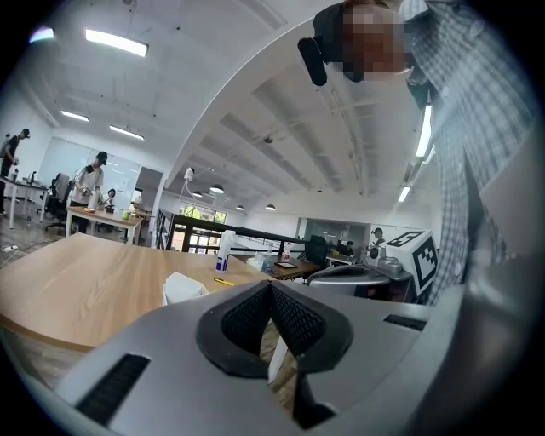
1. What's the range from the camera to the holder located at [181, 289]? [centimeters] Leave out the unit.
25.9
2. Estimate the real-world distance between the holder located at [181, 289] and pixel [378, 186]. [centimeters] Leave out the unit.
615.8
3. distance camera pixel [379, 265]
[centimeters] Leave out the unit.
15.5
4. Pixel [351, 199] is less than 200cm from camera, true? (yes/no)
No
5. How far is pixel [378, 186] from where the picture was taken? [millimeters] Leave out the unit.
4193
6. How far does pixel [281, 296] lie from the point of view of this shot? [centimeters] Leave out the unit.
8.9
